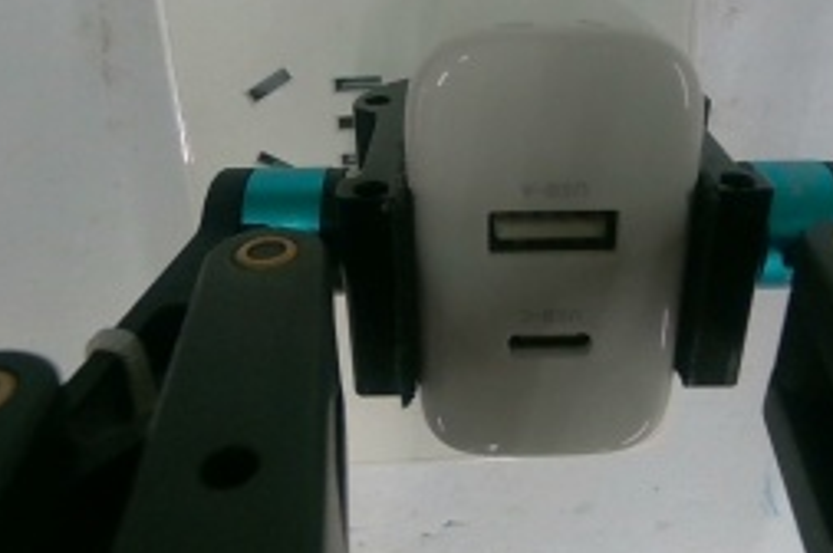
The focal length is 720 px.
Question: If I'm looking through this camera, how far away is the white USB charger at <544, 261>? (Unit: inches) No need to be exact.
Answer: Approximately 3 in.

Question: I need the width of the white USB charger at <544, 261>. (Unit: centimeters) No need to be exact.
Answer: Approximately 3 cm.

